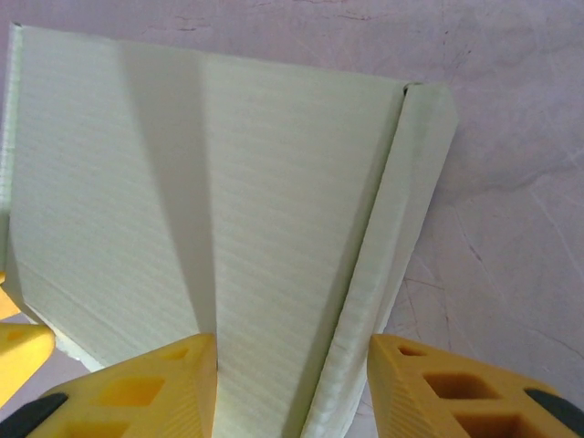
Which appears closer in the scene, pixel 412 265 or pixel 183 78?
pixel 183 78

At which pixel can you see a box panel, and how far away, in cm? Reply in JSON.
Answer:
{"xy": [292, 274], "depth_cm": 7.7}

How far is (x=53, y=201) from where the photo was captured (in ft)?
0.401

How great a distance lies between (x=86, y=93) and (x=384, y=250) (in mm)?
100

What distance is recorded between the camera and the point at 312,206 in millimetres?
74

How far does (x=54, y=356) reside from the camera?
205 mm

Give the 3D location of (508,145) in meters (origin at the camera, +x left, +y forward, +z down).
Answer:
(-0.059, 0.096, -0.020)

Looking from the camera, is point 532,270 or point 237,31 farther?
point 237,31

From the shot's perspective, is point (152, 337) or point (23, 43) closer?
point (152, 337)

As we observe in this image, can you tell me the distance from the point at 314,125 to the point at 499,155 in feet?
0.188

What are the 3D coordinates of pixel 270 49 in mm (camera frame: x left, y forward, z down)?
(6, 129, -62)

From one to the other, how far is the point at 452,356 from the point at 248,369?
0.045 metres

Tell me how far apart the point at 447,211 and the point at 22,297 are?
0.523 feet

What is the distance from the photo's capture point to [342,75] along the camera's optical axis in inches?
2.77

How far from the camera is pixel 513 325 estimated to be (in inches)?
3.81

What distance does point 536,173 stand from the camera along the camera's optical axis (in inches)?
3.66

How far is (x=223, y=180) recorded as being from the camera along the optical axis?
0.085 m

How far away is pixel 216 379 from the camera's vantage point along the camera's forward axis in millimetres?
91
